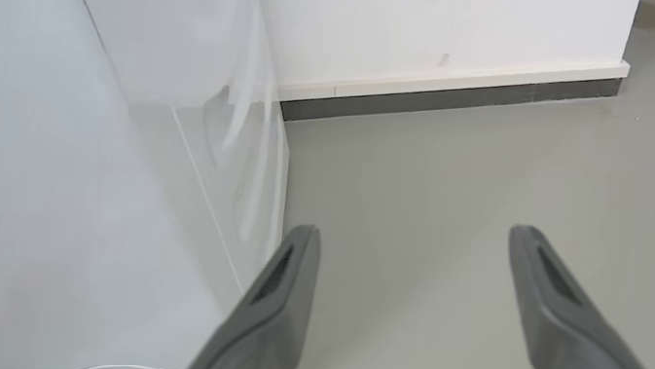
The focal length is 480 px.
Looking through the camera, the dark skirting at (457,95) is about 92 centimetres away.
In the depth comparison of the spot at pixel (18,106) and the spot at pixel (191,256), the closer one is the spot at pixel (18,106).
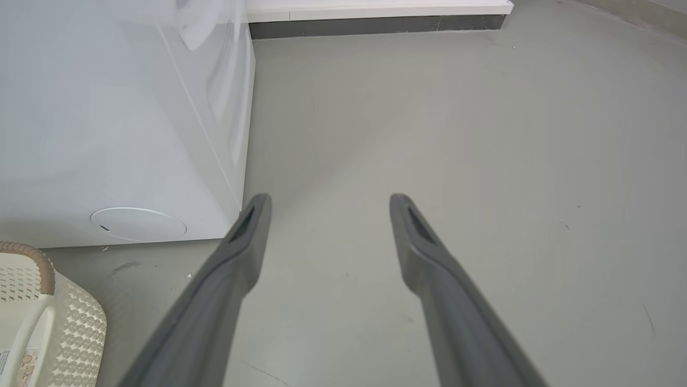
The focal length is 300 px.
Looking through the camera, the dark skirting at (376,24) is about 77 centimetres away.
In the depth comparison of the basket at (77,339) and the spot at pixel (619,173), the closer one is the basket at (77,339).
